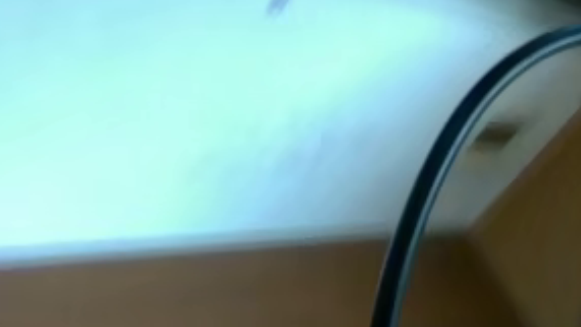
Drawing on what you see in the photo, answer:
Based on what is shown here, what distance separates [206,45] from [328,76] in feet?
0.440

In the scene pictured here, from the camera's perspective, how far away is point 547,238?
961mm

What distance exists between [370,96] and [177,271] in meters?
0.281

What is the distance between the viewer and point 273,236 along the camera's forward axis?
824mm

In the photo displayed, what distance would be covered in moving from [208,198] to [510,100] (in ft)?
1.270

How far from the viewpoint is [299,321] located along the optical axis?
763mm

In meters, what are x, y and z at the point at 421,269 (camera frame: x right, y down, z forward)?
(0.192, 0.154, 0.943)

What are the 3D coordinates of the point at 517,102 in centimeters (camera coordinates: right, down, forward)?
(28.8, -7.7, 80.6)

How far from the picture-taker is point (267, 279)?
78.9cm

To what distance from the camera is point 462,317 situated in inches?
35.65

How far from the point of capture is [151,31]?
51.0 centimetres

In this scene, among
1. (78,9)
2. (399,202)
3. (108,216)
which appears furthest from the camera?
(399,202)

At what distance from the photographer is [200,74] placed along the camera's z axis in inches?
22.18

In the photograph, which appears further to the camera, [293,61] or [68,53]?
[293,61]

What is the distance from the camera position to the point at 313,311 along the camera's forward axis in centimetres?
78.6

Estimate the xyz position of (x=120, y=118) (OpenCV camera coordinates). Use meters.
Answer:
(-0.136, -0.037, 0.569)

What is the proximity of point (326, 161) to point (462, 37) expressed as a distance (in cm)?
20.4

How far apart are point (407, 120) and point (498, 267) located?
16.20 inches

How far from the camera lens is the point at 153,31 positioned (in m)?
0.511

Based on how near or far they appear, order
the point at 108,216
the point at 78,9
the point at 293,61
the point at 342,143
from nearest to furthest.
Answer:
the point at 78,9 < the point at 293,61 < the point at 108,216 < the point at 342,143

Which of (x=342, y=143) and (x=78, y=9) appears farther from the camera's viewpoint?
(x=342, y=143)

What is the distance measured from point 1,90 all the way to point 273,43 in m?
0.208

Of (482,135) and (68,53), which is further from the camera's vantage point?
(482,135)
